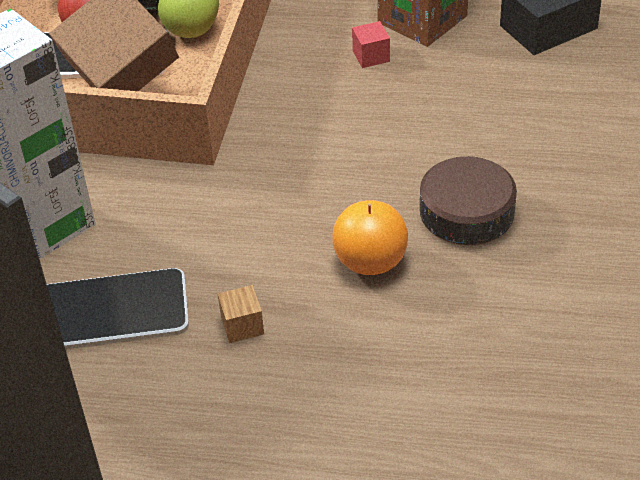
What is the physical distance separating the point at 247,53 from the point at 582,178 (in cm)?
36.3

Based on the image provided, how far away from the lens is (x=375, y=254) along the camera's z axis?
43.15 inches

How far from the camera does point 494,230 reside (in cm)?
114.4

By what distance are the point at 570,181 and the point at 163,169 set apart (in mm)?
380

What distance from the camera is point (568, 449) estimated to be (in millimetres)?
1003

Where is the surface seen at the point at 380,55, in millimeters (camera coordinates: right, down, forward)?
(61, -186, 1326)

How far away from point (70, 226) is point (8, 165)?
109 millimetres

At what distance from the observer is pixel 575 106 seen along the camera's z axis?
1.28 m

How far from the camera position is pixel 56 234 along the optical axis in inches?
45.72

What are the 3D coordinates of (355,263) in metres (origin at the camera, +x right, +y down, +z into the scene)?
(0.030, 0.020, 1.105)

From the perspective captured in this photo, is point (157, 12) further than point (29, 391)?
Yes

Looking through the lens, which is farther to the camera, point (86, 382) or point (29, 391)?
point (86, 382)

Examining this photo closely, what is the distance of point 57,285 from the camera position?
1131 millimetres

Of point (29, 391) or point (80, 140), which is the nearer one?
point (29, 391)

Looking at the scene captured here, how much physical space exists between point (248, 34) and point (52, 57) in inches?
12.50

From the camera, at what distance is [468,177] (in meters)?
1.16

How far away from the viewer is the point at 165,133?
1221 mm
